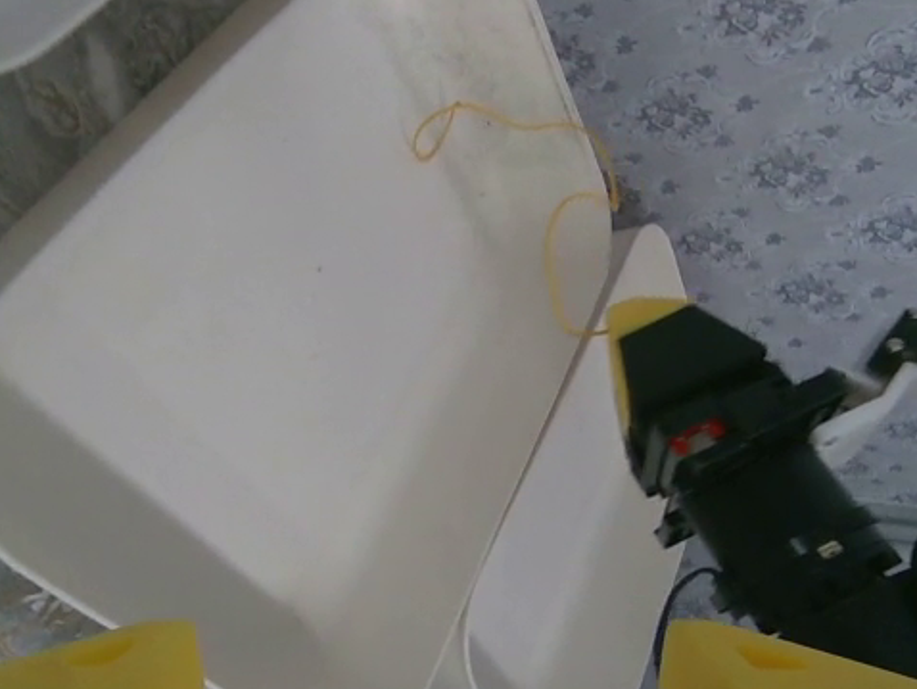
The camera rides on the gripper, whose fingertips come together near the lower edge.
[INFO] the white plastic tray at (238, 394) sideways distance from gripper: 0.087 m left
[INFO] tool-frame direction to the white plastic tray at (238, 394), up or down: down
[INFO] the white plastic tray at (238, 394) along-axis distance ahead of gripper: 0.240 m
